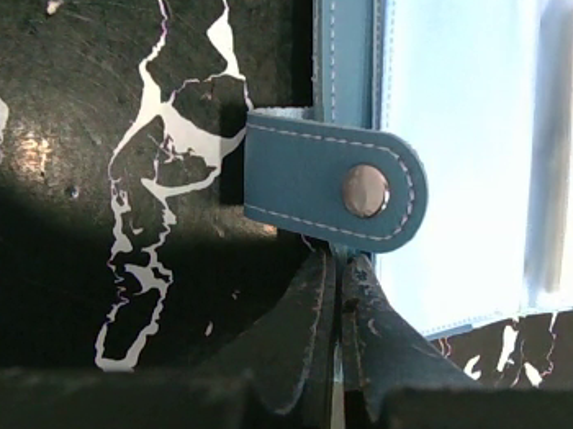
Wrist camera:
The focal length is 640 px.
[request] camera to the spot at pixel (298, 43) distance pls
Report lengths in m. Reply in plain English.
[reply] About 0.142 m from the camera.
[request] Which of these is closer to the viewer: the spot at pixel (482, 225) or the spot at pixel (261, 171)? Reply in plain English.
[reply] The spot at pixel (261, 171) is the nearer one.
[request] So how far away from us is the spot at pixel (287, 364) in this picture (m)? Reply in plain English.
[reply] Roughly 0.085 m from the viewpoint.
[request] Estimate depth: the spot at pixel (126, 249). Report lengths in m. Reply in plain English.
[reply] It's about 0.128 m away.
